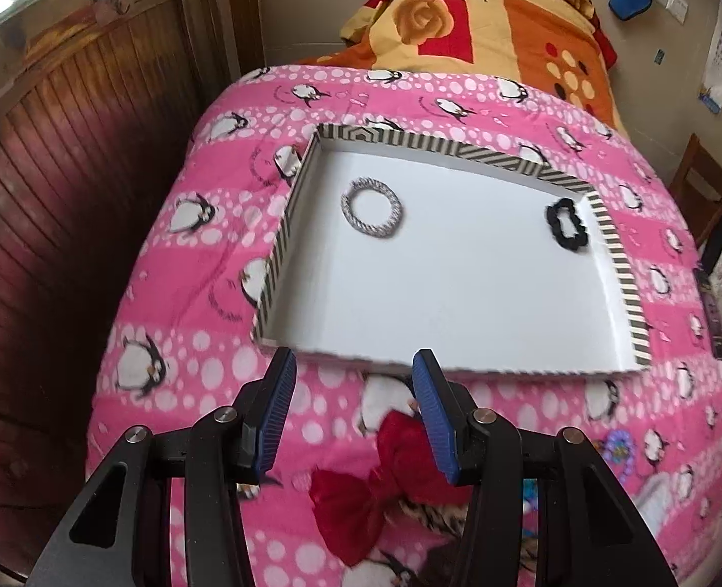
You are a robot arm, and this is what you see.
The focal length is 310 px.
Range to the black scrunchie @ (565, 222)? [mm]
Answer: 291 millimetres
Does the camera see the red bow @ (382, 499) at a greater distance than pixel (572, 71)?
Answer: no
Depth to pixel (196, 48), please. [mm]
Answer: 368 millimetres
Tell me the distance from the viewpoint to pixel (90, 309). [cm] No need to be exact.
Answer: 29 centimetres
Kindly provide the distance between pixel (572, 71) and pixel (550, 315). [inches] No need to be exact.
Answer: 20 inches
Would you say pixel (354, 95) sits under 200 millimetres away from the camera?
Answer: no
